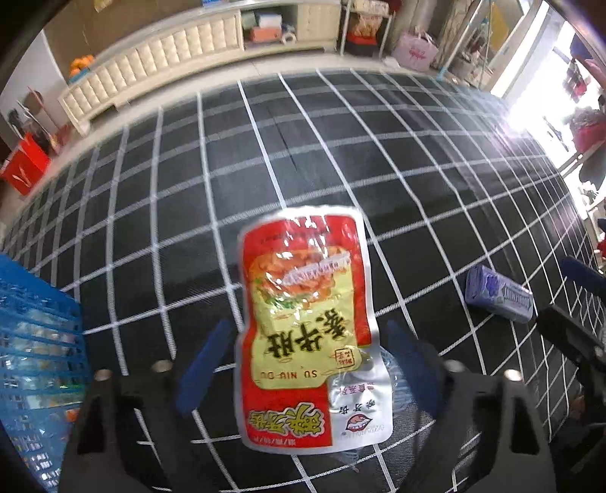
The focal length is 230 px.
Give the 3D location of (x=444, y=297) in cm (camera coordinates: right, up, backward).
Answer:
(9.7, -3.1, -14.1)

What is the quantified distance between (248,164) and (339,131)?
0.086 meters

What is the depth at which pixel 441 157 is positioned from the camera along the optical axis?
187mm

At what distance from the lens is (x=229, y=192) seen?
159 millimetres

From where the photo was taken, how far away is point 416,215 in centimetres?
16.1

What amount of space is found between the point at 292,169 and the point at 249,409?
0.525 feet

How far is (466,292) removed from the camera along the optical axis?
13.8 cm

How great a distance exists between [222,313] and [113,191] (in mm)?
165

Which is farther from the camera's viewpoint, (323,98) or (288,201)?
(323,98)

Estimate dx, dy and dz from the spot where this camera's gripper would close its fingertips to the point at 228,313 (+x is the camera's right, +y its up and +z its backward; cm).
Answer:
(-4.7, -0.1, -0.1)

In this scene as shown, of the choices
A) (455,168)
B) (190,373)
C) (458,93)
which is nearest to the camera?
(190,373)

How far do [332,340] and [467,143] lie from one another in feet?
0.874

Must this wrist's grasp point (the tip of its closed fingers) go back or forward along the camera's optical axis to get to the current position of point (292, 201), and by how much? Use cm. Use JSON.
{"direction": "forward", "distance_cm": 2.8}

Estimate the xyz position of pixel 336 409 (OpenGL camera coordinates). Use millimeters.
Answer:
(14, -73, -91)

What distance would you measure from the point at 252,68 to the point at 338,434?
1.431 meters

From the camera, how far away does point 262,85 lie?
210 mm

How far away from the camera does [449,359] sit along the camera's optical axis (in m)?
0.127

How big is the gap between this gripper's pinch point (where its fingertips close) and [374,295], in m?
0.044

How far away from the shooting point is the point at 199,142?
0.176 meters

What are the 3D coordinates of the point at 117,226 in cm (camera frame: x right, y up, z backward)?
(-15.9, 2.3, -14.5)

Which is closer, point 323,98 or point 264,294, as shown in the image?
point 264,294

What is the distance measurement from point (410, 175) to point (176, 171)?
19.7 centimetres

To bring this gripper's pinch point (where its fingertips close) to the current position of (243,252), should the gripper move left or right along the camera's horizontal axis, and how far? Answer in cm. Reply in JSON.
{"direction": "left", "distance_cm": 3.5}

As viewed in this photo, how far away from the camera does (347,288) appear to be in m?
0.114

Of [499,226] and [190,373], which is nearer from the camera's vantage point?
[190,373]

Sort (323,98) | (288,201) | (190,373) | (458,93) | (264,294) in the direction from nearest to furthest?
1. (190,373)
2. (264,294)
3. (288,201)
4. (323,98)
5. (458,93)

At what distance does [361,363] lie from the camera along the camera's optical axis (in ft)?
0.329
